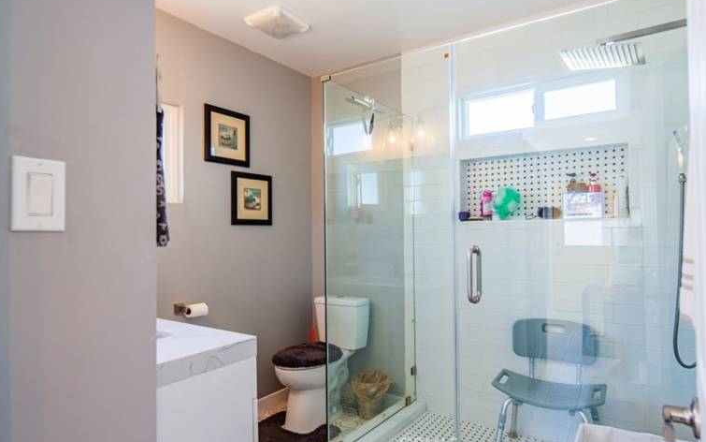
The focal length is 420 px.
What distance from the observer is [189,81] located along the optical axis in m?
2.43

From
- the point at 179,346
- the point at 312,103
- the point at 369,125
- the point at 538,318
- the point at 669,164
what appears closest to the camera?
the point at 179,346

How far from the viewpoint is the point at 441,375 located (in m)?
2.60

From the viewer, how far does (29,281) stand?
0.64m

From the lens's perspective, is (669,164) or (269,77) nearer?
(669,164)

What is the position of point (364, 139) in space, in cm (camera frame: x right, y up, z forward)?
(7, 52, 270)

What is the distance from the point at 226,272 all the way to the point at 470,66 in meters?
1.91

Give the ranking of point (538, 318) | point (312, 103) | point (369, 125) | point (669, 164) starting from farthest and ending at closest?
point (312, 103), point (369, 125), point (538, 318), point (669, 164)

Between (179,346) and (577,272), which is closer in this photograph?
(179,346)

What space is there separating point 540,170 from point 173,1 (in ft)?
7.04

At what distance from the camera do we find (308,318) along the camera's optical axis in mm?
3263

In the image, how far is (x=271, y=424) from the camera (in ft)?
8.50

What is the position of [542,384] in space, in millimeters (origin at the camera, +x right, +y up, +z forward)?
(980, -842, 2191)

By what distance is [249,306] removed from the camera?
2775 millimetres

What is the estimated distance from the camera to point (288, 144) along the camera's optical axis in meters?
3.15

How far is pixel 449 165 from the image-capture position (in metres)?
2.53

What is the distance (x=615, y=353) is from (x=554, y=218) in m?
0.72

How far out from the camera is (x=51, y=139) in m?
0.68

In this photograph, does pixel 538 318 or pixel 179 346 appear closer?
pixel 179 346

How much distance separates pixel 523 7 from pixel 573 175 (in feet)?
3.21

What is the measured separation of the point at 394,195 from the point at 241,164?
1011mm

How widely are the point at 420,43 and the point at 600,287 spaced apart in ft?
6.04

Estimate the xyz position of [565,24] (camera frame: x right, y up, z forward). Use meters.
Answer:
(1.09, 1.01, 2.18)
